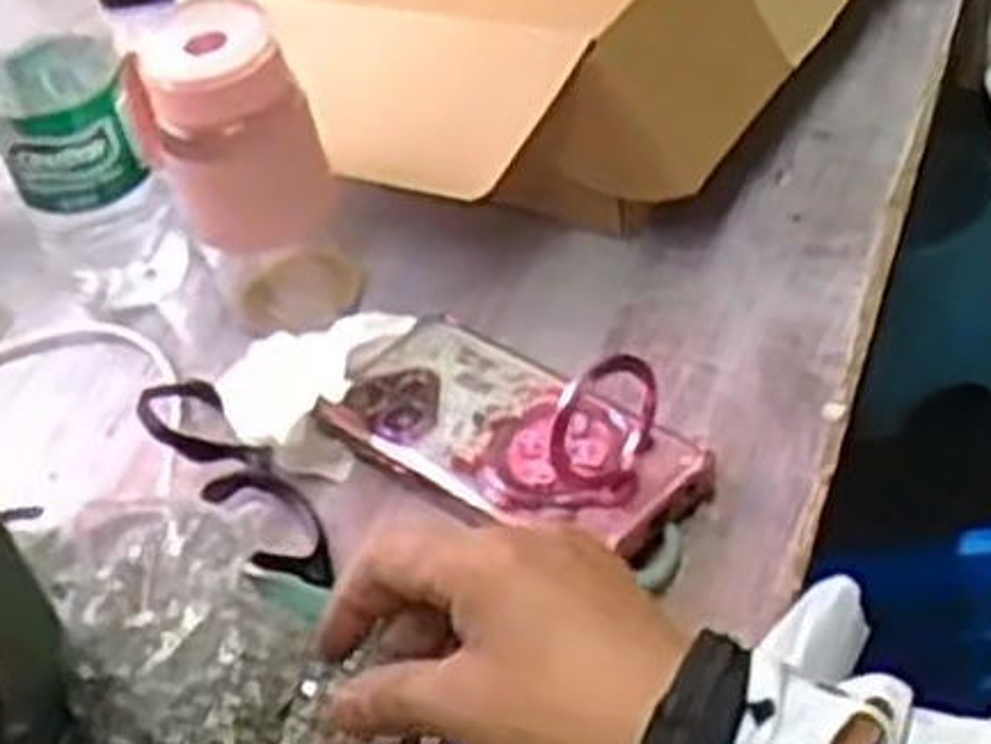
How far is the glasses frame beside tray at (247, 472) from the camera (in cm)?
67.0
